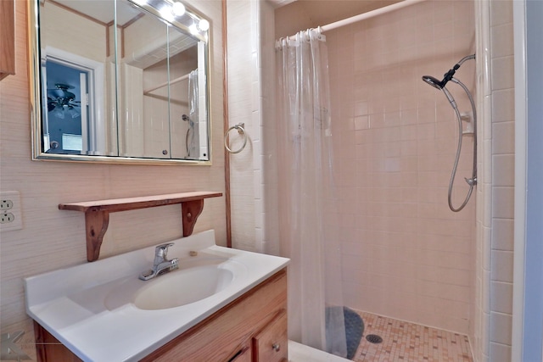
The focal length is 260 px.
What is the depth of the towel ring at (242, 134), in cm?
146.2
